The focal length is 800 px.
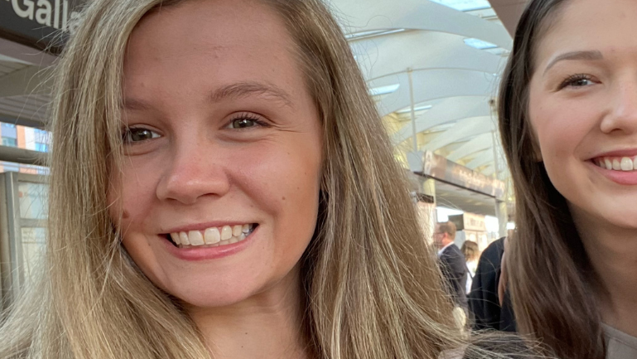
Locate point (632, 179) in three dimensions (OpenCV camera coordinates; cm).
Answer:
(72, 0, 176)

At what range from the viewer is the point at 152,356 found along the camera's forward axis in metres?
1.41

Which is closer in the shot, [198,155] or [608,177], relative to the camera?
[198,155]

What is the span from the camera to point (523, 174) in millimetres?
2220

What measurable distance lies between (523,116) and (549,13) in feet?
0.96

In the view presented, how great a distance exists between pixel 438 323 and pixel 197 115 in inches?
24.0

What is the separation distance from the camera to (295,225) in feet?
4.48

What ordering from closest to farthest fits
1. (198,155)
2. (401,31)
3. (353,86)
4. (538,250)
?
(198,155)
(353,86)
(538,250)
(401,31)

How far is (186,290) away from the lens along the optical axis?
1.33 meters

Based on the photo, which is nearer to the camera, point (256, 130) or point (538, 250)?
point (256, 130)

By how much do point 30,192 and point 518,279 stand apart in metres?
5.51

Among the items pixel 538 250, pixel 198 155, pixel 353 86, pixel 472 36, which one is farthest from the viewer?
pixel 472 36

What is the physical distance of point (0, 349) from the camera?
156 centimetres

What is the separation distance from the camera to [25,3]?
389 cm

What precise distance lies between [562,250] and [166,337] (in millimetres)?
1130

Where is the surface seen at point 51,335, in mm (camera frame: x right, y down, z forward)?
(-454, 269, 1409)

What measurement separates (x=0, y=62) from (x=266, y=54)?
26.0ft

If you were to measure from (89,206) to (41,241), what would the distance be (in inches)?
14.3

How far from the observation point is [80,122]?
4.61 feet

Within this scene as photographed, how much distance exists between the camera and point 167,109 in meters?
1.36

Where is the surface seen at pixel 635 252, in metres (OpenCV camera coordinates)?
(0.79, 0.18, 1.91)

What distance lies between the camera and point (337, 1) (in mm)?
10589

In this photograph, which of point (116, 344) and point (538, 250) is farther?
point (538, 250)
